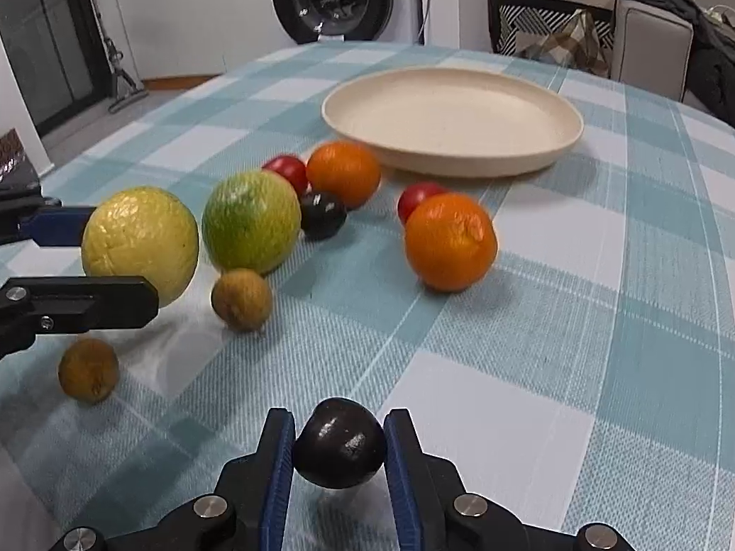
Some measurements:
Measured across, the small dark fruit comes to 23 millimetres.
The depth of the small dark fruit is 107 millimetres.
